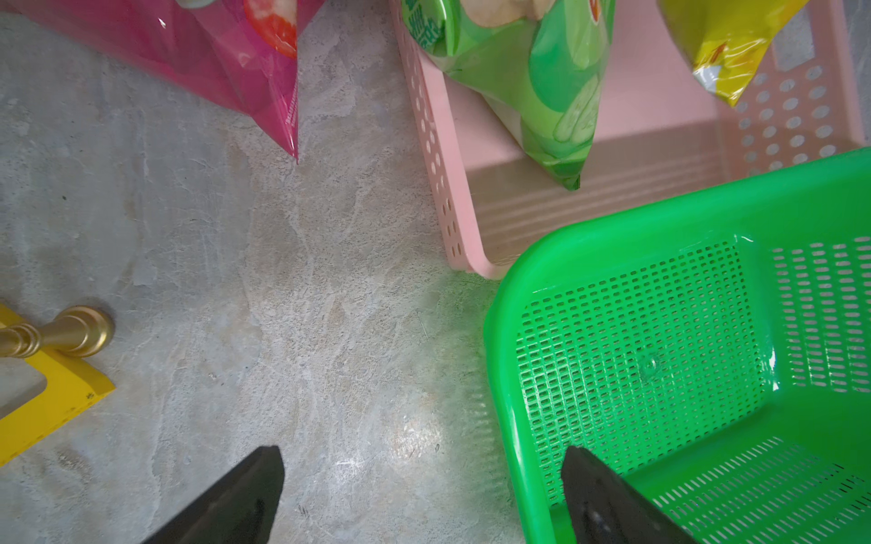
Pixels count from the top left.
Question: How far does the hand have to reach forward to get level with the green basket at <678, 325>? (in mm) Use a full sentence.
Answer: Moving straight along its axis, the tool tip reaches the level of the green basket at <678, 325> after 176 millimeters.

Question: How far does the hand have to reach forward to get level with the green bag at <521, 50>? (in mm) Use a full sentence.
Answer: Moving straight along its axis, the tool tip reaches the level of the green bag at <521, 50> after 98 millimeters.

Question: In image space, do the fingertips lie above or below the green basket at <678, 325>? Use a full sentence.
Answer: The fingertips appear below the green basket at <678, 325> in the 2D image.

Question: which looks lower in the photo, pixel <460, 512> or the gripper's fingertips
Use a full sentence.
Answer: In the photo, pixel <460, 512> appears lower than the gripper's fingertips.

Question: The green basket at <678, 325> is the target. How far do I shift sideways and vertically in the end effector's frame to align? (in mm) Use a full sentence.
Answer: The in-plane displacement from the gripper axis to the green basket at <678, 325> amounts to 240 millimeters to the right and 77 millimeters down.

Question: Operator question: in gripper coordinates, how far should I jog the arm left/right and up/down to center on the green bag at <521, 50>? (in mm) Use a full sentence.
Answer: The sideways and vertical offset from the gripper's axis to the green bag at <521, 50> is 42 millimeters to the right and 112 millimeters up.

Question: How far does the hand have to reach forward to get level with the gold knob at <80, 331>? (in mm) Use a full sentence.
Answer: Moving straight along its axis, the tool tip reaches the level of the gold knob at <80, 331> after 89 millimeters.

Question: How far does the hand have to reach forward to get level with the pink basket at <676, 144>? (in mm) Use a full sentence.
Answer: Moving straight along its axis, the tool tip reaches the level of the pink basket at <676, 144> after 258 millimeters.

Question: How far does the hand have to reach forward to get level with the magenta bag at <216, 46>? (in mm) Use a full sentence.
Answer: Moving straight along its axis, the tool tip reaches the level of the magenta bag at <216, 46> after 106 millimeters.

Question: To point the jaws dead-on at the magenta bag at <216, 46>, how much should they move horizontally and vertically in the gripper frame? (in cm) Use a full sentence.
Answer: The alignment correction needed for the magenta bag at <216, 46> in the gripper frame is 9.5 centimeters to the left and 11.5 centimeters up.

